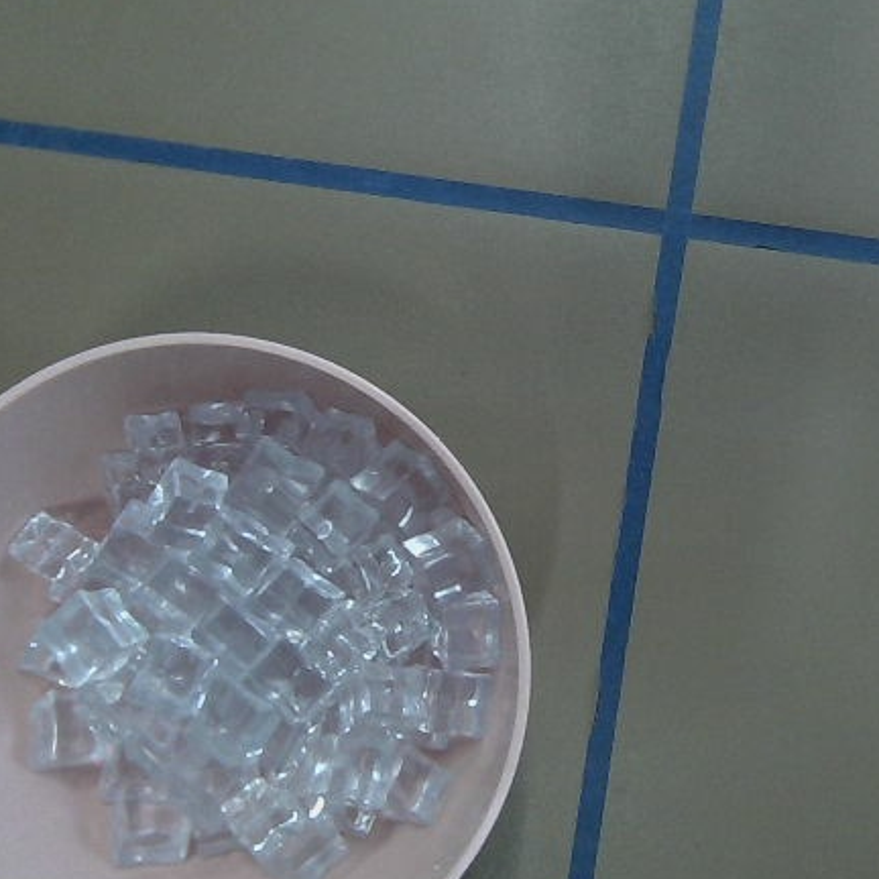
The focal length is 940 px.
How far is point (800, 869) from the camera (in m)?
0.375
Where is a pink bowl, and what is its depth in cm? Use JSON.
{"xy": [15, 835], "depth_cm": 31.2}
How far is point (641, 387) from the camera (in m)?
0.376
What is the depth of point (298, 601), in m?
0.323
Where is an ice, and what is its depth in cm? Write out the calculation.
Pixel: (86, 641)
Edges: (52, 612), (109, 674)
Apparent span = sqrt((109 - 52)^2 + (674 - 612)^2) = 84 px
Actual span ≈ 2.8 cm
Depth = focal length * actual span / apparent span = 940 * 2.8 / 84 = 31.3 cm
